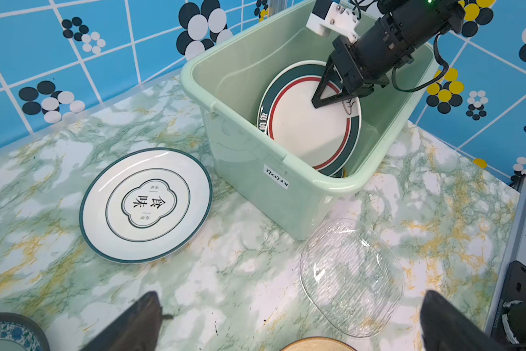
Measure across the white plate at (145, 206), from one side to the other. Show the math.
Actual size: about 17.2 cm
Edge pixels: (119, 159), (172, 251)
Apparent size = sqrt((172 - 119)^2 + (251 - 159)^2) = 106 px
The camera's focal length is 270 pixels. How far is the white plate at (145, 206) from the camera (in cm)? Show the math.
Distance = focal length * actual size / apparent size = 270 * 17.2 / 106 = 43.8 cm
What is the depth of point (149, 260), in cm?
35.3
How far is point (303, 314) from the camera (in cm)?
35.8
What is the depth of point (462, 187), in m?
0.53
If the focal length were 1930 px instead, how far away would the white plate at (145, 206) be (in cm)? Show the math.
Distance = focal length * actual size / apparent size = 1930 * 17.2 / 106 = 313.2 cm
